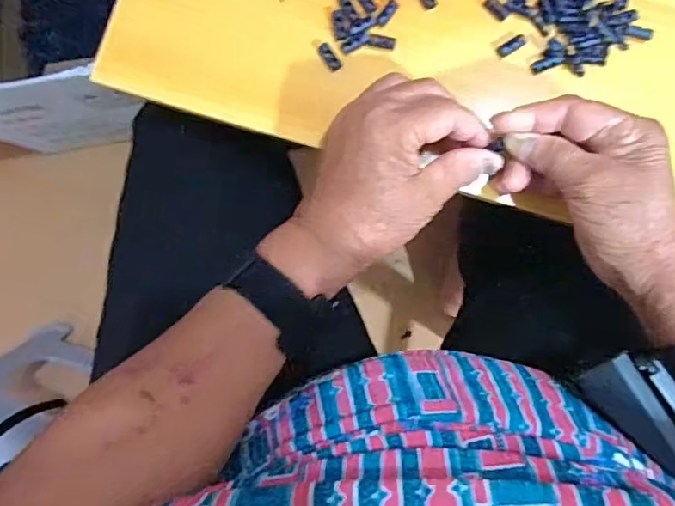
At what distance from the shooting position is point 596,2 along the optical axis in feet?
1.086

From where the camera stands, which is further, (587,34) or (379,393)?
(587,34)

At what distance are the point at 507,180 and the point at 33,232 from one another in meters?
0.851

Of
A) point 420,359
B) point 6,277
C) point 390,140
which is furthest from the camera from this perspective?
point 6,277

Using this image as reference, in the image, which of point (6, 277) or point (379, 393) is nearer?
point (379, 393)

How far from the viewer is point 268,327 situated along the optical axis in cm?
28.6

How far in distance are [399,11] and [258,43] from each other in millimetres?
96

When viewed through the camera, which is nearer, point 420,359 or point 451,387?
point 451,387

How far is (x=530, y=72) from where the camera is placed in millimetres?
342

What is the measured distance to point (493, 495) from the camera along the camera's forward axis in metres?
0.208

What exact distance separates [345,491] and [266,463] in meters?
0.068

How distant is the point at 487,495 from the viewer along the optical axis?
0.208 metres

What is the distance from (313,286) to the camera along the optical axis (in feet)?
0.958

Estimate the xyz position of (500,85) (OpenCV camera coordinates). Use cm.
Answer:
(11.1, -11.4, 34.6)

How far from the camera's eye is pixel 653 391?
0.936 feet

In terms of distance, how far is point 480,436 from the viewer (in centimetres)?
25.6

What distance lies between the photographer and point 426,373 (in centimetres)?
31.0

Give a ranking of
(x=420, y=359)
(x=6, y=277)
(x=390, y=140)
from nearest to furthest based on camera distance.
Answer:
(x=390, y=140) → (x=420, y=359) → (x=6, y=277)

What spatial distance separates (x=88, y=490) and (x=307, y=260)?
0.136 meters

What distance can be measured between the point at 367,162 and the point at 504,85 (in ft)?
0.421

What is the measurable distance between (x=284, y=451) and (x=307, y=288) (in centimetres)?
7.9

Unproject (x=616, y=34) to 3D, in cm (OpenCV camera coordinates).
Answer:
(18.7, -14.6, 33.3)

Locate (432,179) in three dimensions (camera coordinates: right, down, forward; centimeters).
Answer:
(5.5, -4.3, 30.3)
